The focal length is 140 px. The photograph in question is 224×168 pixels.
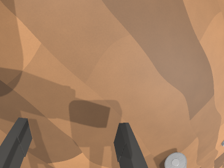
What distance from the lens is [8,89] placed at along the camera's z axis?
0.286ft

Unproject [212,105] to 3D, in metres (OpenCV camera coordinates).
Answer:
(0.137, 0.025, 0.149)

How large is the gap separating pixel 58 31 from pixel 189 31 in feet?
0.347

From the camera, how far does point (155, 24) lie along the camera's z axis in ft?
0.304

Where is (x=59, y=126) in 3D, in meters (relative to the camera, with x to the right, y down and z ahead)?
(-0.046, 0.038, 0.112)

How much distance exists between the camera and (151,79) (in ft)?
0.364

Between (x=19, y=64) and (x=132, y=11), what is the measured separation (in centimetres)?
8.9

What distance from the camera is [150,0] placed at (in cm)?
8.5

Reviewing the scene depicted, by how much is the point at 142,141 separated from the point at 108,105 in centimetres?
6.7

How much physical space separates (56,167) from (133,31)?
171mm

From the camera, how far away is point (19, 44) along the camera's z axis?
0.252 ft

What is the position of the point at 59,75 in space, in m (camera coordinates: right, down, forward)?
(-0.038, -0.007, 0.093)

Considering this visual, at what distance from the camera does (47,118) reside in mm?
106

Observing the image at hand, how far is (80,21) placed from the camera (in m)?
0.082

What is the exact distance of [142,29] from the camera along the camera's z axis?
92 mm

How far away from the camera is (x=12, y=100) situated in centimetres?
9.2
